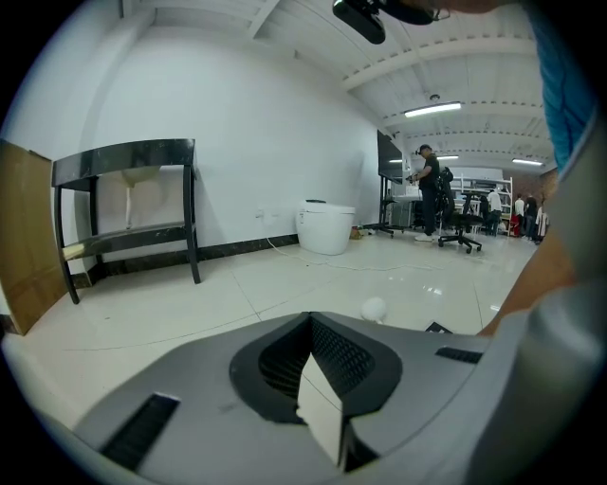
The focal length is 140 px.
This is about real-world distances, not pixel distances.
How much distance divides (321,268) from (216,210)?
1085mm

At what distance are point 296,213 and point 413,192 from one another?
3.001m

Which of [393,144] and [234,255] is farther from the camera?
[393,144]

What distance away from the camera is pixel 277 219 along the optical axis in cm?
162.0

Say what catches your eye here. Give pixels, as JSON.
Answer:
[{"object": "person", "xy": [428, 189]}]

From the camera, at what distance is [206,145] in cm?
101.2

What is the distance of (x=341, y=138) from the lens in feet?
6.742

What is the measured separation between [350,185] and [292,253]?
168.9cm

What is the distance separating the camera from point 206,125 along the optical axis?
3.138 ft

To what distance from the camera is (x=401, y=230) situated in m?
2.724

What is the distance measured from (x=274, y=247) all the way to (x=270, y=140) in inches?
47.80

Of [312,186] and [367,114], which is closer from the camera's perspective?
[312,186]

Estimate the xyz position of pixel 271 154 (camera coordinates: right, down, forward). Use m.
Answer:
(-0.391, -0.936, 1.426)

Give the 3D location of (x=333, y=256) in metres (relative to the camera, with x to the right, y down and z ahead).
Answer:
(0.249, 0.160, 1.343)

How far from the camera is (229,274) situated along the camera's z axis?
0.944 m

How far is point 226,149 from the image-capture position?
1.133m

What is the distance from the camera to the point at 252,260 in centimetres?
124.2

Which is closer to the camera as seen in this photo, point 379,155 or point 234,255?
point 234,255
